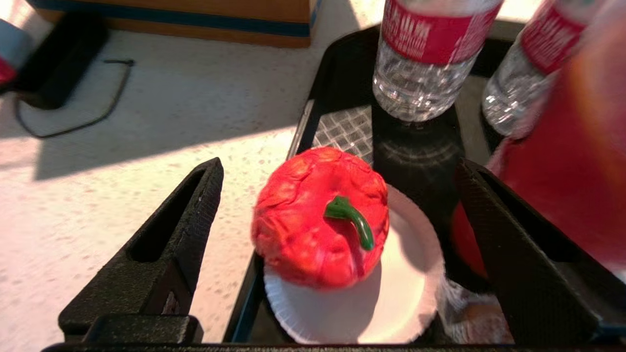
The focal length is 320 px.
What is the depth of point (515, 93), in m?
0.225
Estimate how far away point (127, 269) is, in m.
0.072
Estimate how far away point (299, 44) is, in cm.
30.9
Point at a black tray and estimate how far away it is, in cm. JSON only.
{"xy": [413, 152], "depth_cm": 24.3}
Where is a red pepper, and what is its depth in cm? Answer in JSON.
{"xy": [320, 221], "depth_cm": 15.3}
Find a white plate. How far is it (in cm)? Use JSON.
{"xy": [379, 312], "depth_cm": 18.8}
